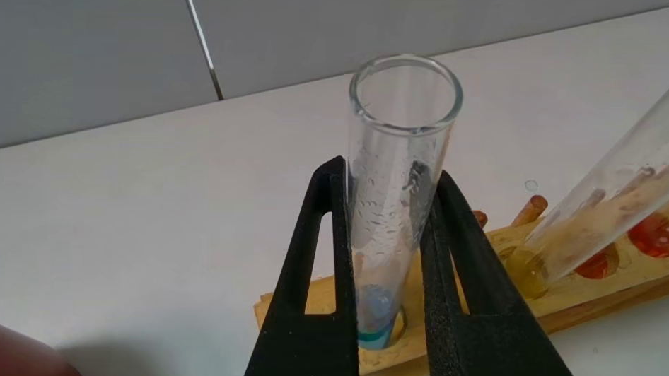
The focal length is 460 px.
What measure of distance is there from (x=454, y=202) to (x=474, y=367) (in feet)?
0.154

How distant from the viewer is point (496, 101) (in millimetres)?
343

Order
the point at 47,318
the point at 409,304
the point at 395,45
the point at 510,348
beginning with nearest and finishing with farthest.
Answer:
the point at 510,348 → the point at 409,304 → the point at 47,318 → the point at 395,45

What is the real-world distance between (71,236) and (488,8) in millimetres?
332

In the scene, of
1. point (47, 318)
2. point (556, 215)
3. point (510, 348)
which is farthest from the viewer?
point (47, 318)

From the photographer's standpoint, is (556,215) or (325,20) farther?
(325,20)

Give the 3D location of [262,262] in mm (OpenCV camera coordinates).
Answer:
(-43, 45, 277)

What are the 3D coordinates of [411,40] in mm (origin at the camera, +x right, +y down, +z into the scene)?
(59, -113, 349)

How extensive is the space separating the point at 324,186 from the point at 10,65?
25.5 centimetres

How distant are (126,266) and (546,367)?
262 millimetres

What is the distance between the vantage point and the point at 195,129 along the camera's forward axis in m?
0.331

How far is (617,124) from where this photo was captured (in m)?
0.331

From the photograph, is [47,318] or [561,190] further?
[561,190]

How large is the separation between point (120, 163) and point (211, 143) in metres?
0.063

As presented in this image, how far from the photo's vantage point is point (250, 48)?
1.024 ft

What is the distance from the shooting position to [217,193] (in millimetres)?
303

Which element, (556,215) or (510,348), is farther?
(556,215)

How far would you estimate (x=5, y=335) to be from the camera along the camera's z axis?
183mm

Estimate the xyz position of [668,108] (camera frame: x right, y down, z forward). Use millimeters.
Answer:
(73, -17, 98)

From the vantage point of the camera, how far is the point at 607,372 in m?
0.242

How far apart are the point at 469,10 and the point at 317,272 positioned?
0.224 meters

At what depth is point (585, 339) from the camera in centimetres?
25.1

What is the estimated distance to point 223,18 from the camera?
286mm
